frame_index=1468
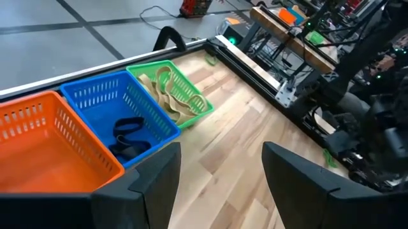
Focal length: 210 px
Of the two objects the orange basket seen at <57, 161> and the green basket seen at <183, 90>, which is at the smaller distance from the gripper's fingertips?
the orange basket
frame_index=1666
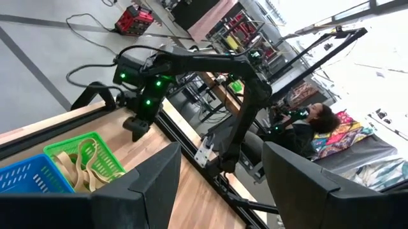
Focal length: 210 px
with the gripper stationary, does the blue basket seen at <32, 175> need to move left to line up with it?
no
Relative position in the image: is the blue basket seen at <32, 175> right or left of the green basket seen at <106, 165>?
left
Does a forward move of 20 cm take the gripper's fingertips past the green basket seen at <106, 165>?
no
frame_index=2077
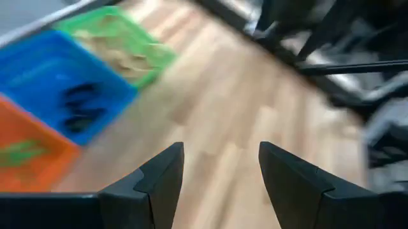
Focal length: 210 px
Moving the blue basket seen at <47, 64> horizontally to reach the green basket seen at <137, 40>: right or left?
right
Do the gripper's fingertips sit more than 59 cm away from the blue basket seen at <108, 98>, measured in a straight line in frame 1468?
no
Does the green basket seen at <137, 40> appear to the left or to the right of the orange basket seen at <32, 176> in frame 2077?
right
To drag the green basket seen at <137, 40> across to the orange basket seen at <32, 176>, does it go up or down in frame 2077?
down
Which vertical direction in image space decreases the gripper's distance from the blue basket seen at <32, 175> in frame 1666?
down
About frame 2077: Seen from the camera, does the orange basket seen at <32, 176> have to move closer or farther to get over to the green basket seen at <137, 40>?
farther
